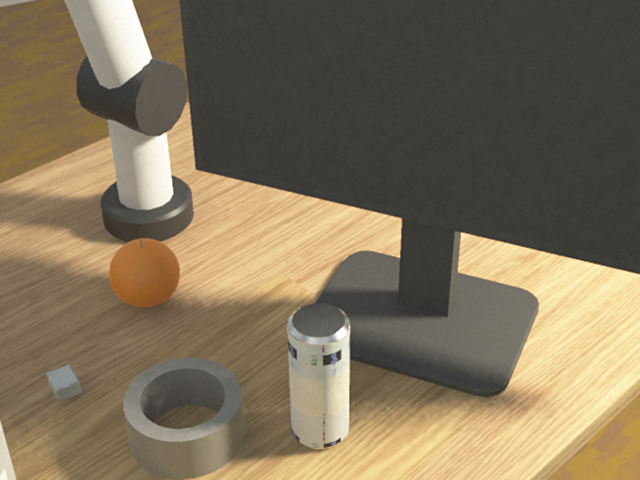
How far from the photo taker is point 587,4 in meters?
0.811

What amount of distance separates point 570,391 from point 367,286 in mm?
243

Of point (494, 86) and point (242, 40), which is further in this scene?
point (242, 40)

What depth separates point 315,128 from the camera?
987mm

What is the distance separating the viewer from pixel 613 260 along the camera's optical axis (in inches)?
36.70

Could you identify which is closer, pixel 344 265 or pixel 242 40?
pixel 242 40

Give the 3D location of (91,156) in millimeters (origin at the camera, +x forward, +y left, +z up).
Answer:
(1350, 300, 110)

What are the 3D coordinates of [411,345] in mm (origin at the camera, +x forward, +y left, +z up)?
(1029, -92, -106)

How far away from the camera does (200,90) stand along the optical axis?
1019 millimetres

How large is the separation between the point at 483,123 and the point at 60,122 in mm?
2413

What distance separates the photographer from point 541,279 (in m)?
1.130

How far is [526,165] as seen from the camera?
0.914 m

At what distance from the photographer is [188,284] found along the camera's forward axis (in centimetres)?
112.9

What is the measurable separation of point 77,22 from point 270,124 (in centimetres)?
22.5

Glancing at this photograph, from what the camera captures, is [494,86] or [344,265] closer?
[494,86]

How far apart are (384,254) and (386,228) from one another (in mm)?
66

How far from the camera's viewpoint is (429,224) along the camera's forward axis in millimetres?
995
